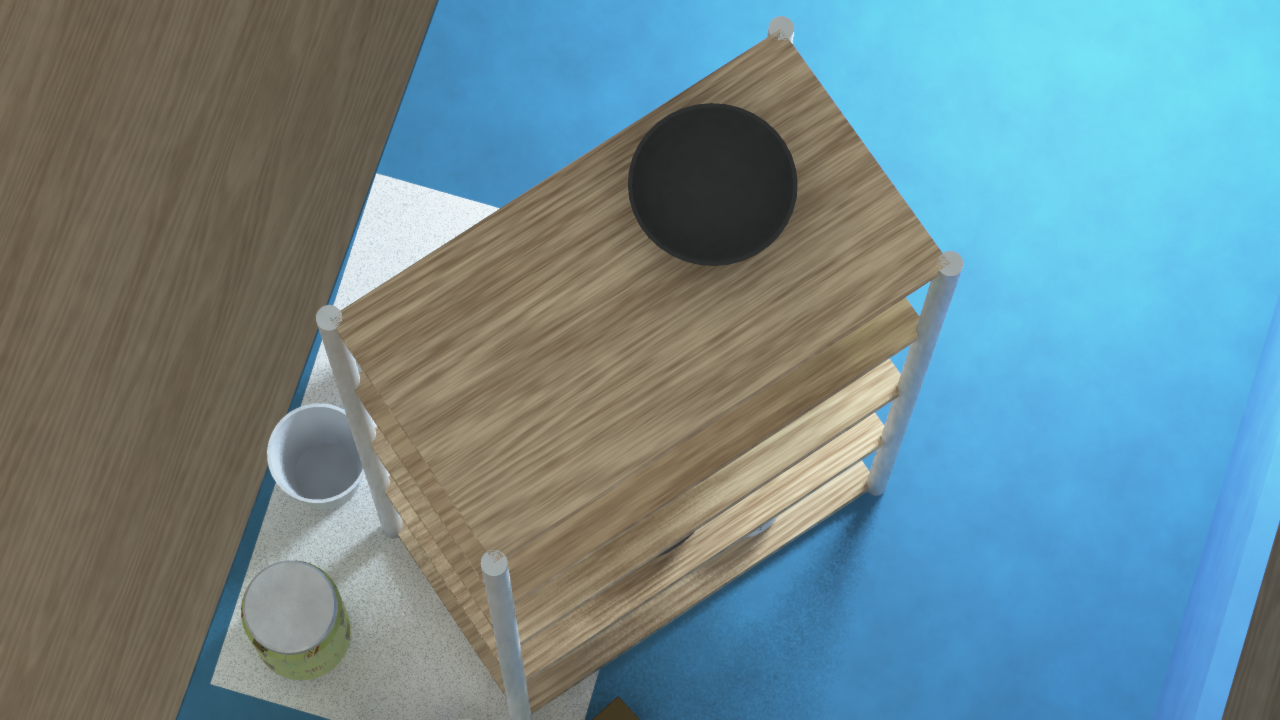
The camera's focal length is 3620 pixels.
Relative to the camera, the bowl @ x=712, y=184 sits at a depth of 8 feet.
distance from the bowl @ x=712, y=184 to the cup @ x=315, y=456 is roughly 3 feet
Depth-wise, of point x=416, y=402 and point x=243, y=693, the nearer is point x=416, y=402.
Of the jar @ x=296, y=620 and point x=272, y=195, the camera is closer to the jar @ x=296, y=620.
